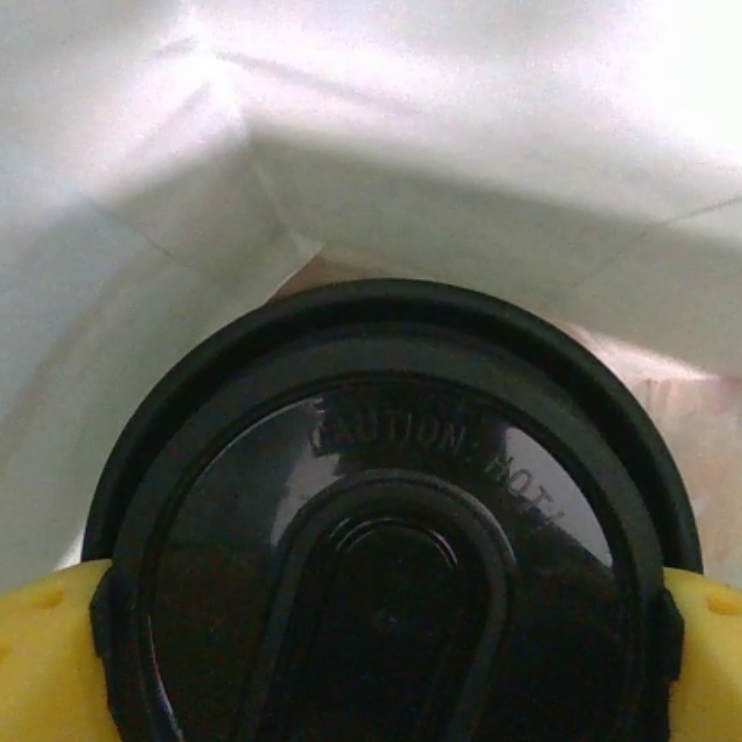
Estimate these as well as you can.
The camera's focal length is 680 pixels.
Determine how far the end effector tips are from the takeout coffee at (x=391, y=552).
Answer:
Distance is 0.017 meters.
